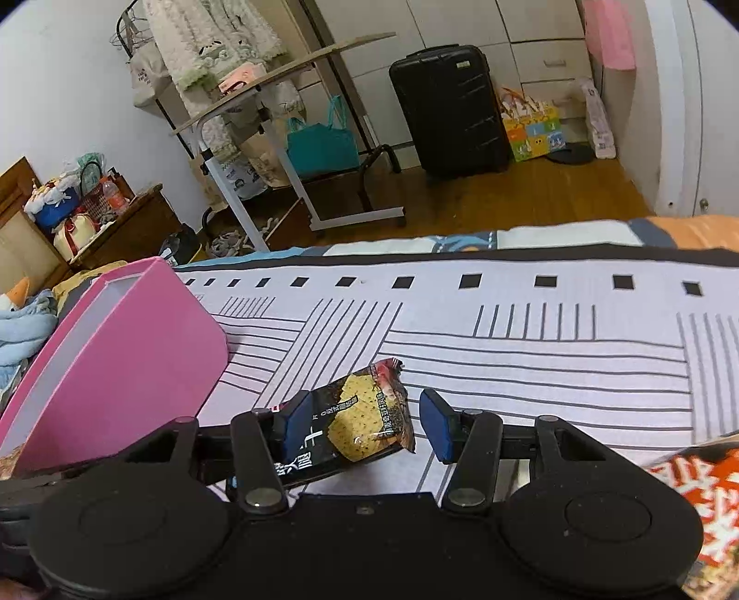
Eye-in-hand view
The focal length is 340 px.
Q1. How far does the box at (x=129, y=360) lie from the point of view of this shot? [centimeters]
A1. Seen from the camera, the box at (x=129, y=360) lies at a depth of 20.0 cm.

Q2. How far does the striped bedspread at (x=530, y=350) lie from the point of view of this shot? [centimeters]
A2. Seen from the camera, the striped bedspread at (x=530, y=350) lies at a depth of 17.6 cm.

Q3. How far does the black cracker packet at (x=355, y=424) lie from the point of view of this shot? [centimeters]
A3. Seen from the camera, the black cracker packet at (x=355, y=424) lies at a depth of 17.3 cm.

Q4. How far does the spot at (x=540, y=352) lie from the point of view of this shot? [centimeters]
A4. Seen from the camera, the spot at (x=540, y=352) lies at a depth of 17.2 cm.

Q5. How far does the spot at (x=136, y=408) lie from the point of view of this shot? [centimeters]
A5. Seen from the camera, the spot at (x=136, y=408) lies at a depth of 20.4 cm.

